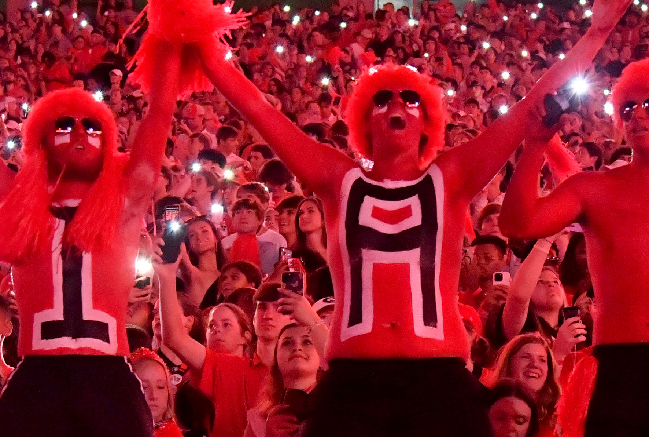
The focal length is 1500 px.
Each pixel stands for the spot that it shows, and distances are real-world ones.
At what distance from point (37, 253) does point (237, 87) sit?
71cm

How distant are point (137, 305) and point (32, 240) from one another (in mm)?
2374

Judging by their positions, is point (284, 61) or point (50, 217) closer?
point (50, 217)

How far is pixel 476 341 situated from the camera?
233 inches

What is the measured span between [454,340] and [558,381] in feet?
4.39

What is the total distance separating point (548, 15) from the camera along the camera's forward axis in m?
17.2

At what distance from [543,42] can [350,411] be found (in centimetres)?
1296

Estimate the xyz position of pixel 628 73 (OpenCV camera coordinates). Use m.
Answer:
(0.86, -0.41, 4.22)

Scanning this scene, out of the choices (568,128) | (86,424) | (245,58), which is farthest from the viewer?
(245,58)

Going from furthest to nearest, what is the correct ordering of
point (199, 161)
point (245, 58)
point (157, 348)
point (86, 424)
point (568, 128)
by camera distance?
1. point (245, 58)
2. point (568, 128)
3. point (199, 161)
4. point (157, 348)
5. point (86, 424)

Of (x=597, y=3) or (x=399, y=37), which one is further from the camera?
(x=399, y=37)

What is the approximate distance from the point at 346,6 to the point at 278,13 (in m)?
1.28

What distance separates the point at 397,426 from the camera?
12.4ft

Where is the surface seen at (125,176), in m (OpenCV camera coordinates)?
(-0.55, -0.11, 4.21)

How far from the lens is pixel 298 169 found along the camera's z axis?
13.5ft

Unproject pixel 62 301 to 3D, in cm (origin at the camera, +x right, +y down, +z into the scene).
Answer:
(-69, 22, 402)

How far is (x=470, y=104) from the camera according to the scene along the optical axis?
1291 centimetres

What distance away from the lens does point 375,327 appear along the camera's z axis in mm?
3862

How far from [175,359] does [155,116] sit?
2.33 m

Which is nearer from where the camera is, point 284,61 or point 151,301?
point 151,301

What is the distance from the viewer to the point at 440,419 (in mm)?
3752

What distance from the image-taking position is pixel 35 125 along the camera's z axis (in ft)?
14.1

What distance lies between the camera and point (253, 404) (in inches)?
213
